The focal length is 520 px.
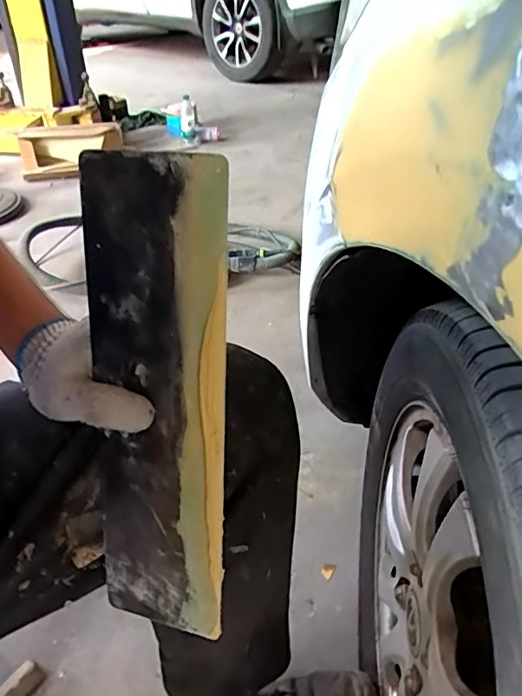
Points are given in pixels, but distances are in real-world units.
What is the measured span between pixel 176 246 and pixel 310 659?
0.63 metres

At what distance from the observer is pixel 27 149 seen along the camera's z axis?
2.21 metres

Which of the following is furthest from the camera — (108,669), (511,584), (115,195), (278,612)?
(108,669)

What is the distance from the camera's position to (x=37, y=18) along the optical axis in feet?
7.55

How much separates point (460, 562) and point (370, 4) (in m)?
0.46

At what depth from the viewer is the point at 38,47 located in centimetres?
235.7

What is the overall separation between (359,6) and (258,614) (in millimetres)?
568

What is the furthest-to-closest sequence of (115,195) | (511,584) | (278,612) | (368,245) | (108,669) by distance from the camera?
(108,669) > (278,612) > (368,245) > (115,195) > (511,584)

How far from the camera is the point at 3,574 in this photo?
36.2cm

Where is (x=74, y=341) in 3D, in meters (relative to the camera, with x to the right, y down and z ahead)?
(-0.120, -0.004, 0.334)

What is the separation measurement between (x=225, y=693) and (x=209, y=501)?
10.07 inches

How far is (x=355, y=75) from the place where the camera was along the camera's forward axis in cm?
47.0

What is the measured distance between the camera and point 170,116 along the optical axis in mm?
2588

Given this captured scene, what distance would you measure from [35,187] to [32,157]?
14.7 centimetres

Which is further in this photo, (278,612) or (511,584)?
(278,612)

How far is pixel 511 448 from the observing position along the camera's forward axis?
0.858ft

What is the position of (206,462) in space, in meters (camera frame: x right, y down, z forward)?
(-0.033, 0.071, 0.320)

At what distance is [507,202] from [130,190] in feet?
0.61

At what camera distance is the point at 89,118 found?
235.8 cm

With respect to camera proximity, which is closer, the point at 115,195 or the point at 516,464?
the point at 516,464

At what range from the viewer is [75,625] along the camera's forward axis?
28.24 inches

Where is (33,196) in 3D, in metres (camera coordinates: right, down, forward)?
(-0.944, -0.628, 2.151)
